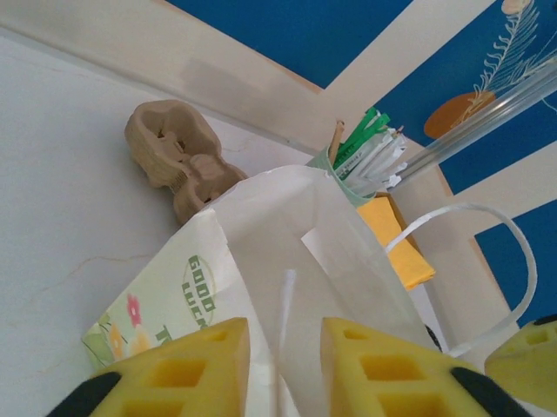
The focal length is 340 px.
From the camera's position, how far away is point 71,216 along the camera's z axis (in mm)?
377

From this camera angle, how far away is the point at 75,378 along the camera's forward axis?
12.12 inches

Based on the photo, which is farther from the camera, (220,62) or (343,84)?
(343,84)

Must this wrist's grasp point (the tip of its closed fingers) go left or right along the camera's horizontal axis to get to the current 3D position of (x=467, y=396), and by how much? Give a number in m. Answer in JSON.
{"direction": "right", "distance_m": 0.029}

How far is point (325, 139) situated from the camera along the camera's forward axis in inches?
31.14

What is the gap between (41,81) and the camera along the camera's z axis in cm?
43.8

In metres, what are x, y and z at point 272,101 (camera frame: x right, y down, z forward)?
(-0.012, -0.208, 0.665)

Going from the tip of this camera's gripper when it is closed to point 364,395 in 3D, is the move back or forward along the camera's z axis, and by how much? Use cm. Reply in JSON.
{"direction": "back", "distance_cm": 3.7}

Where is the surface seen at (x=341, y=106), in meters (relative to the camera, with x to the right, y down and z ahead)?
(0.130, -0.211, 0.710)

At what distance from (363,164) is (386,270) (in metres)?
0.307

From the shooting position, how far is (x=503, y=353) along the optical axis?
166 mm

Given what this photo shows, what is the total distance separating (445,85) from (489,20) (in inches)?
5.52

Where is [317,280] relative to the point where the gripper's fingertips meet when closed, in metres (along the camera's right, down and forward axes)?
(0.029, 0.023, 0.179)

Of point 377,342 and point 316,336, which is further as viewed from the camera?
point 316,336

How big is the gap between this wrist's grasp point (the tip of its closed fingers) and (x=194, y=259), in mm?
76

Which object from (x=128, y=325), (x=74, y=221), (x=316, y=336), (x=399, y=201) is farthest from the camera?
(x=399, y=201)

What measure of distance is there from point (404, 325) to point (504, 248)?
646mm

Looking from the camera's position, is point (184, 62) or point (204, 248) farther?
point (184, 62)

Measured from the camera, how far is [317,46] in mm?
578

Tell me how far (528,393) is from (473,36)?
2.119 feet

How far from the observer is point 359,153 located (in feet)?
1.695

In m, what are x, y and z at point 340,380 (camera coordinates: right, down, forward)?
(0.012, 0.034, 0.067)

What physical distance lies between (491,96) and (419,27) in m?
0.308

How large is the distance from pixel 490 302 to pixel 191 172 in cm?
69.9

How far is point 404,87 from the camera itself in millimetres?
694

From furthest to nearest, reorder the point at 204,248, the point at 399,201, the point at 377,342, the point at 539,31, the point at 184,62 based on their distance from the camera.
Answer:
the point at 399,201
the point at 539,31
the point at 184,62
the point at 204,248
the point at 377,342

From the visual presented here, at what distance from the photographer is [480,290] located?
758 mm
